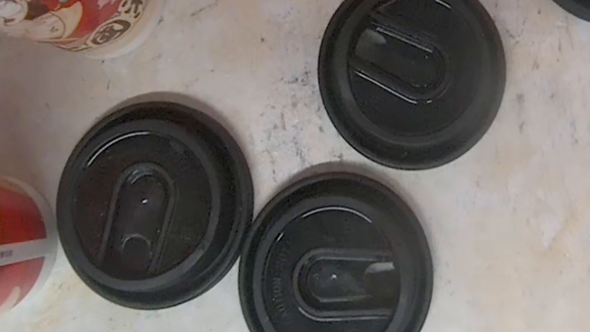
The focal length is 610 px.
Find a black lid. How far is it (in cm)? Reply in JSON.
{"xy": [335, 256], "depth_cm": 26.9}
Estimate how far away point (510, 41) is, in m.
0.30
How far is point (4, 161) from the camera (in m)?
0.29
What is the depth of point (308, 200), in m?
0.27
